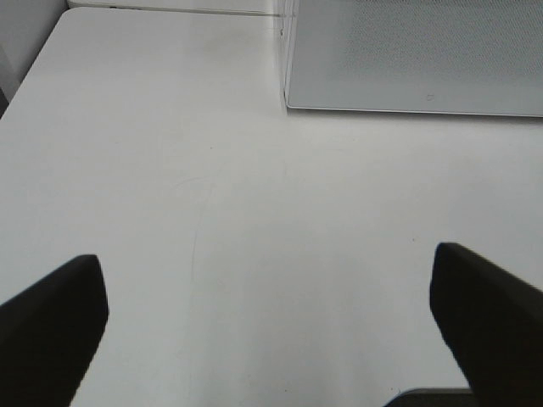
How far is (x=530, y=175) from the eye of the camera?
485 mm

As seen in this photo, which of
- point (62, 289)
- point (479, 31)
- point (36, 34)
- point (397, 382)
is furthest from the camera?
point (36, 34)

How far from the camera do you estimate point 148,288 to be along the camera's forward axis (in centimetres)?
37.0

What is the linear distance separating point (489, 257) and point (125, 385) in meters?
0.344

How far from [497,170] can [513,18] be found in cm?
16.5

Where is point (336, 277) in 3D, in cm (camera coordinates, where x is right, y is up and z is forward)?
(6.1, -8.6, 38.7)

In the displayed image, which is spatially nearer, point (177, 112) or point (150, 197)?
point (150, 197)

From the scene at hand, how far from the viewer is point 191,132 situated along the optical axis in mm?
509

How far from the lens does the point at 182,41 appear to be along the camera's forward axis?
2.109 feet

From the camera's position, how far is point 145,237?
405 mm

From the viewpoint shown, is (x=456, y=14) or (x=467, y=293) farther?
(x=456, y=14)

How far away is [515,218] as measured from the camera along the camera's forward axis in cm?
44.3

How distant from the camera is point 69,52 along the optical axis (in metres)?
0.609

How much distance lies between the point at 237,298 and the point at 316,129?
0.243 meters

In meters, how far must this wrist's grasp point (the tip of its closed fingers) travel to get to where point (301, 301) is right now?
0.261

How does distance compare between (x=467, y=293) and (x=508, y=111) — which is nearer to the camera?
(x=467, y=293)

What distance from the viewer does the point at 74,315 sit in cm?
10.3

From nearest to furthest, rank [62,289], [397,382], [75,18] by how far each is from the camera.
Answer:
[62,289] < [397,382] < [75,18]

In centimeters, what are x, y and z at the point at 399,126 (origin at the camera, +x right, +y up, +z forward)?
(16.4, 7.4, 53.2)

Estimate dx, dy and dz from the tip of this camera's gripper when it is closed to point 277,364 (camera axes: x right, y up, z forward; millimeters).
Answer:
(6, -111, 214)

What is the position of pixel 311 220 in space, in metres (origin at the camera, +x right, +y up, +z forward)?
(0.043, -0.036, 0.430)

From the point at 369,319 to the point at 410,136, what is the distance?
0.827 ft

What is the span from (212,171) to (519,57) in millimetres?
372

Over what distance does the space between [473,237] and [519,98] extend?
0.712 ft

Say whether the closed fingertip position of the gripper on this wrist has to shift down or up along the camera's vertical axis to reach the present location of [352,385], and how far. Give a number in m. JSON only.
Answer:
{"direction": "down", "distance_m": 0.124}

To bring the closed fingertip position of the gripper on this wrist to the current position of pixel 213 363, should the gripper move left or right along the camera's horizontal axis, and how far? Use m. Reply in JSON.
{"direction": "left", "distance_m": 0.044}

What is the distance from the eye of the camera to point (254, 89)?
0.572 metres
